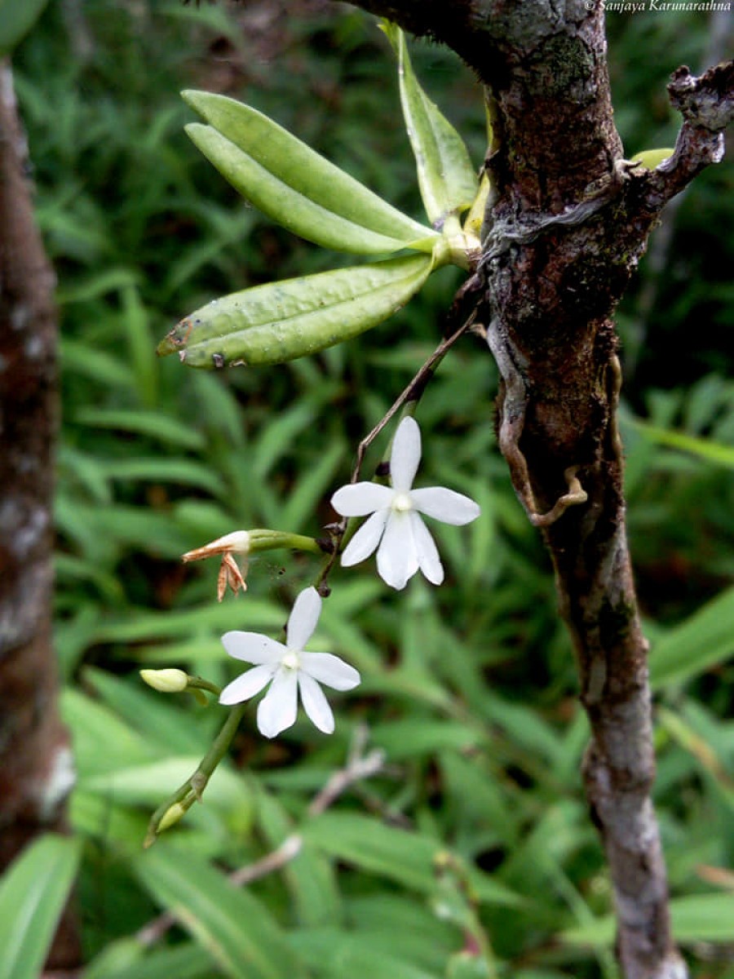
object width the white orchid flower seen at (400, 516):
0.6 in
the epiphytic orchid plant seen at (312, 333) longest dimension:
3.7 in
